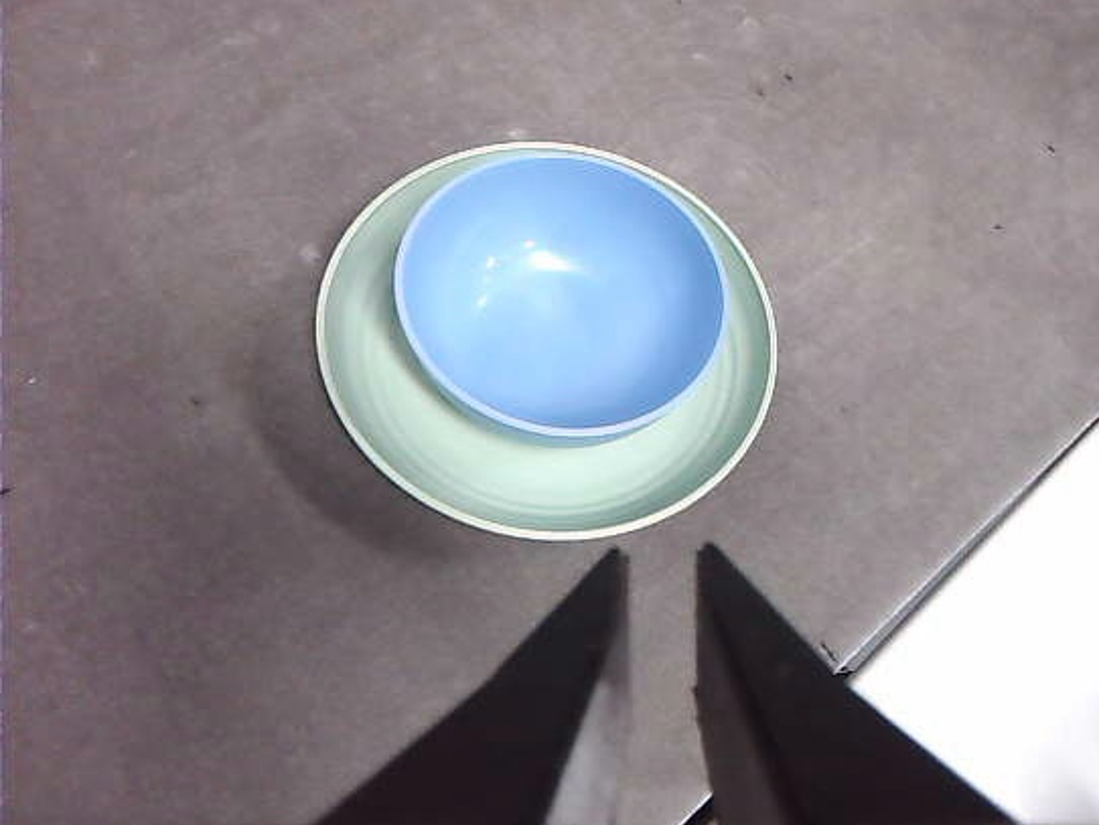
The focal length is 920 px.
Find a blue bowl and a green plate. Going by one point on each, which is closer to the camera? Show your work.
Blue bowl: pixel (560, 286), depth: about 43.1 cm
Green plate: pixel (501, 483), depth: about 38.1 cm
Comparison: 38.1 < 43.1
Closer to the camera: green plate
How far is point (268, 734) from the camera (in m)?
0.33
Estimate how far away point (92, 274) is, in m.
0.40
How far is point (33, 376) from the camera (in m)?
0.37
